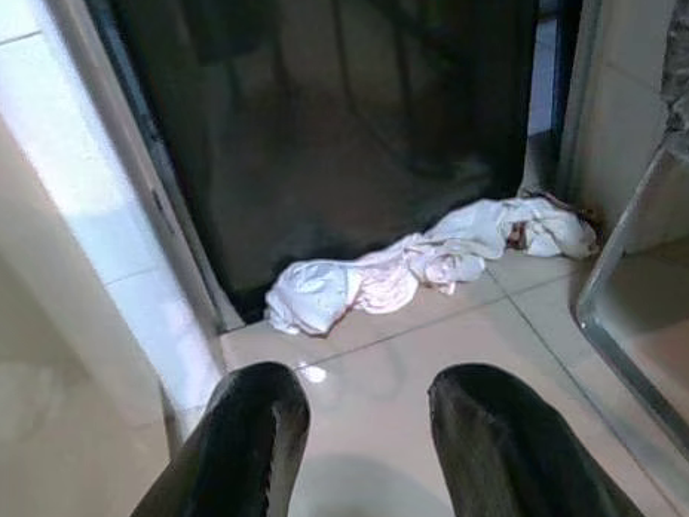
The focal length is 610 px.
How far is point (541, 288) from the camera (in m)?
0.93
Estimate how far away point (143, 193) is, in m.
0.73
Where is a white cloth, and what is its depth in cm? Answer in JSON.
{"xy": [312, 291], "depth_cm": 97.5}
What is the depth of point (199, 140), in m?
0.85
